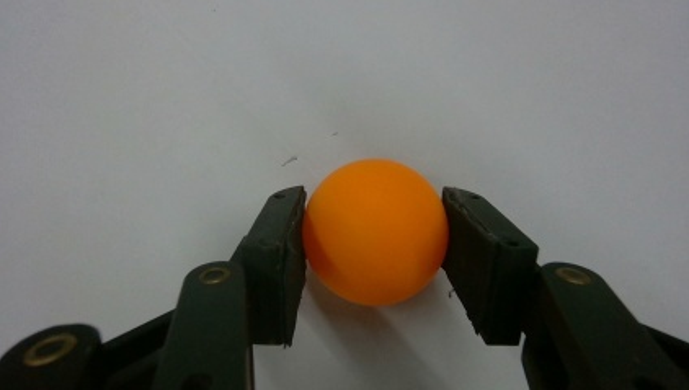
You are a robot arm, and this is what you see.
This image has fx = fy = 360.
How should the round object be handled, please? Grip it gently, without squeezing hard
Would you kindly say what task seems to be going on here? A gripper is grasping a ball between its two fingers.
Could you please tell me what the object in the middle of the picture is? An orange ball
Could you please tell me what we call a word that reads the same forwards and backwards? A palindrome
Checking: how far is the surface at [84, 56] from the small orange ball seen at [376, 230] in inches? Roughly is fine. Leave out the unit. 5
